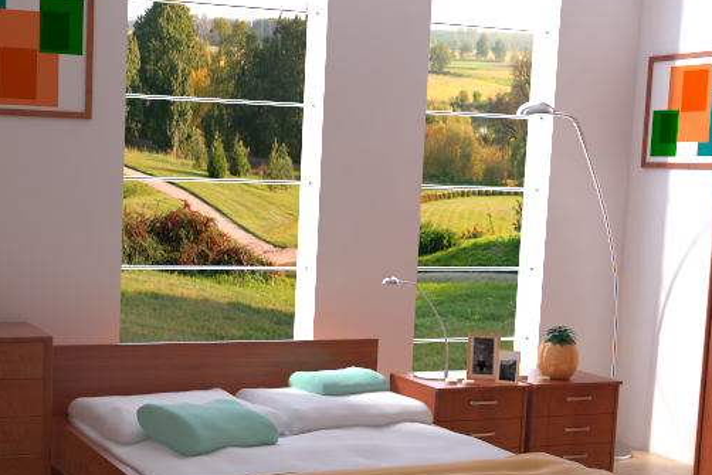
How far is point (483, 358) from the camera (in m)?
5.196
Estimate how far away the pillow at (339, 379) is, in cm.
506.4
